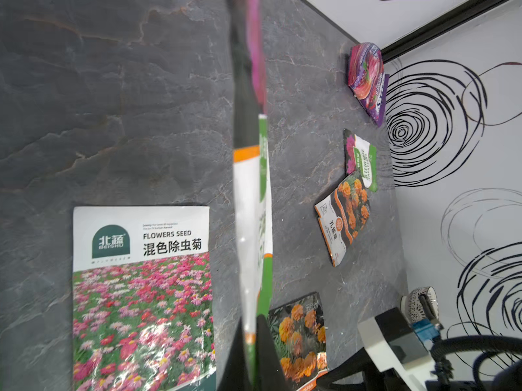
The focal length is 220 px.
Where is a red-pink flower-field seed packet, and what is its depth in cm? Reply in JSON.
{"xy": [143, 319], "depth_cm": 17.9}
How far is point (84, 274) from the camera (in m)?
0.158
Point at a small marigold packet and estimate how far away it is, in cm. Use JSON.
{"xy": [343, 210], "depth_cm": 40.5}
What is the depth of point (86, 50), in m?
0.173
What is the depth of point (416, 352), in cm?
19.1
